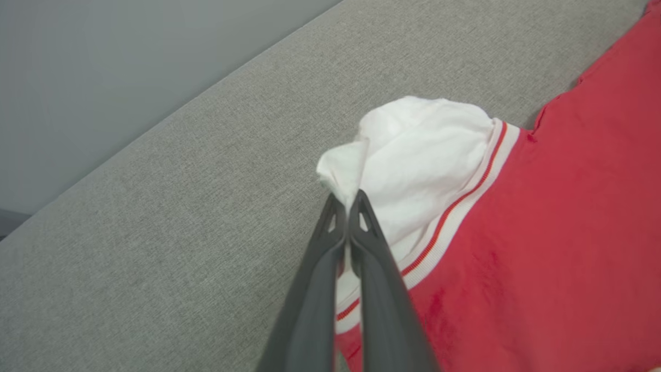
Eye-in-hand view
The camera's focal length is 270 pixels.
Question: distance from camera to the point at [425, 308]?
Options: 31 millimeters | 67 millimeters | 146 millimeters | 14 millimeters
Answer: 146 millimeters

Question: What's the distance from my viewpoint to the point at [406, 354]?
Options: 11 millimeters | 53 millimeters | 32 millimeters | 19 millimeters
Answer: 53 millimeters

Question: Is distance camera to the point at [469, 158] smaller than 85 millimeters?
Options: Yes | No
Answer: No

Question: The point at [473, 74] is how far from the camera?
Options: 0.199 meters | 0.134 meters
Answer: 0.199 meters

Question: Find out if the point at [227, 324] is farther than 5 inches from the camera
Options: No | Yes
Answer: Yes

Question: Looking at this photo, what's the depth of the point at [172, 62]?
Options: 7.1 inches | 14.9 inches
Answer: 14.9 inches

